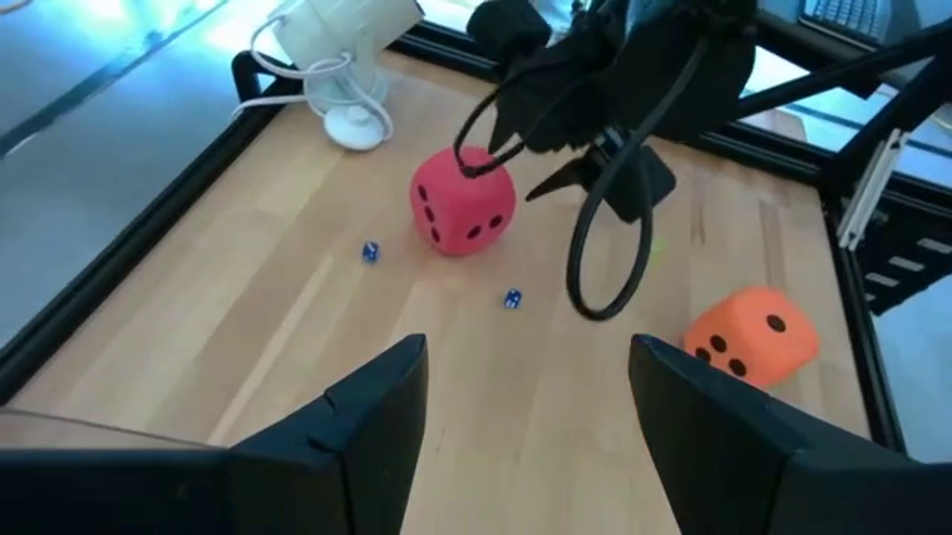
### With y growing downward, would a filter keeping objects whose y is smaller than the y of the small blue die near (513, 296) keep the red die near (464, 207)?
yes

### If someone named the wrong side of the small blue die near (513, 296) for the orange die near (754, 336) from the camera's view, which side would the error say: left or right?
left

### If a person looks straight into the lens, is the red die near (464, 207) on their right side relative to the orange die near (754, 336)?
yes

